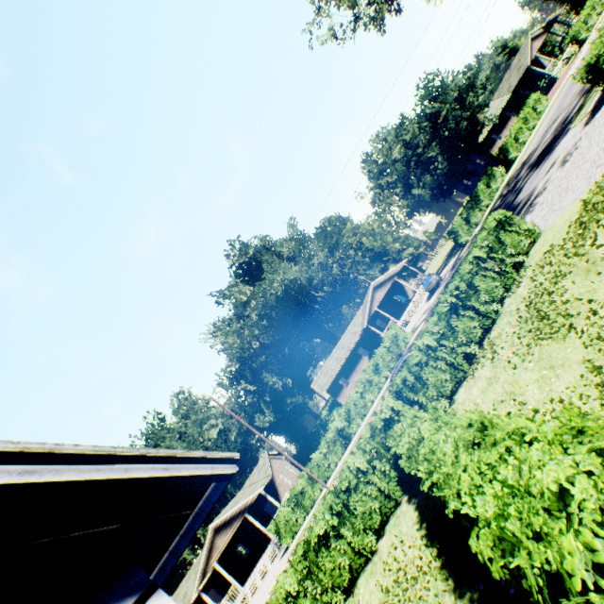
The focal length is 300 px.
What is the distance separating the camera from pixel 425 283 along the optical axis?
33.6 m

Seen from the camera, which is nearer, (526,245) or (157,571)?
(157,571)

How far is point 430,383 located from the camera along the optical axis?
11.1 m

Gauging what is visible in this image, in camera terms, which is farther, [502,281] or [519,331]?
[502,281]

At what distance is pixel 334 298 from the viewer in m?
66.7

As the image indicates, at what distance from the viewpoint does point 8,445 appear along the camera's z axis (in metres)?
1.60

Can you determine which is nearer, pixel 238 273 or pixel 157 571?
pixel 157 571

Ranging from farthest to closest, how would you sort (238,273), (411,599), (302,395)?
(238,273), (302,395), (411,599)

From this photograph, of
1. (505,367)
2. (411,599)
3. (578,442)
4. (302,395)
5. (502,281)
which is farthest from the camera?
(302,395)

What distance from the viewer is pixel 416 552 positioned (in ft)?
25.2

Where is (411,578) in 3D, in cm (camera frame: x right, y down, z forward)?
(259, 659, 719)

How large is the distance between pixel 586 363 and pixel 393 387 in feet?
21.1

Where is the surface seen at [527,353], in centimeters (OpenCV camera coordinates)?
(609, 139, 817)

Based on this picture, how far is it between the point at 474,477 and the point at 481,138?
54.0 m

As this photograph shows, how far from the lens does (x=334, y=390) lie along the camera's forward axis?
42.2 metres

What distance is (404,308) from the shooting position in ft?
146

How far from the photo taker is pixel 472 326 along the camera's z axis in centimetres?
1164

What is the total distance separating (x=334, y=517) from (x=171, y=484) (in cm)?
973

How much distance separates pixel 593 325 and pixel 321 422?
54.1 m

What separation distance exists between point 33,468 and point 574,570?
3089 millimetres

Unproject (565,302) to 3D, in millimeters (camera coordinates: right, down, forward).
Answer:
(6370, 11, 7293)

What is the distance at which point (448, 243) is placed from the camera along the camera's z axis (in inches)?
2019

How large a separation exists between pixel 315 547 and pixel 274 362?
1784 inches
